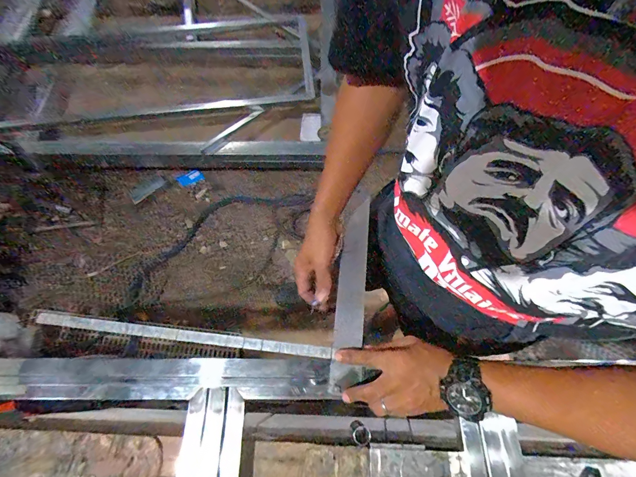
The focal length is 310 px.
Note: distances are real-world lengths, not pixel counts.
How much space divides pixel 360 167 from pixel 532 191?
0.261m

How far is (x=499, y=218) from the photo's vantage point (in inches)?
10.99

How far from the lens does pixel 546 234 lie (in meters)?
0.235

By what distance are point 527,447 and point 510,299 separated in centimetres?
28.8

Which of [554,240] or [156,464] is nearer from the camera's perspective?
[554,240]

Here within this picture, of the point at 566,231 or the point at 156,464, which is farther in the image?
the point at 156,464

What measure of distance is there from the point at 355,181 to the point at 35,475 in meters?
0.623

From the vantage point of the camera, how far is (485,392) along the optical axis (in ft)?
1.139

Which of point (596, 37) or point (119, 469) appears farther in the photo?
point (119, 469)

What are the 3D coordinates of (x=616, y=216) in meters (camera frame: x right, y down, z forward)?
(0.177, -0.013, 0.184)

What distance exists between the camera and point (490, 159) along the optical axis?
0.230 meters

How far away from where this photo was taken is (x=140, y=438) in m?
0.458

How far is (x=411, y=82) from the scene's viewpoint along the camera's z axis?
0.306 m

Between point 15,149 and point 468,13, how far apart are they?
43.2 centimetres

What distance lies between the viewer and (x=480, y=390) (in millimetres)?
348

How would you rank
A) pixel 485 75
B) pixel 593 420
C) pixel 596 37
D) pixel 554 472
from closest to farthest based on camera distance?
1. pixel 596 37
2. pixel 485 75
3. pixel 593 420
4. pixel 554 472

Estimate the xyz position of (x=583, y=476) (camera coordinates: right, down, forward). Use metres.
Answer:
(0.365, 0.328, 0.425)

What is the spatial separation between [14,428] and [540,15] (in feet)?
2.508

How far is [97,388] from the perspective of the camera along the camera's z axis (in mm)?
455

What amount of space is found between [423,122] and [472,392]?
30.6 cm

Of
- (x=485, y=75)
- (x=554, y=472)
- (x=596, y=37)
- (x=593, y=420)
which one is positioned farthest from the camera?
(x=554, y=472)

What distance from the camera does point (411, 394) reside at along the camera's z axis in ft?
1.251

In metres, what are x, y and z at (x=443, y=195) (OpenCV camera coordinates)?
(0.122, -0.042, 0.300)
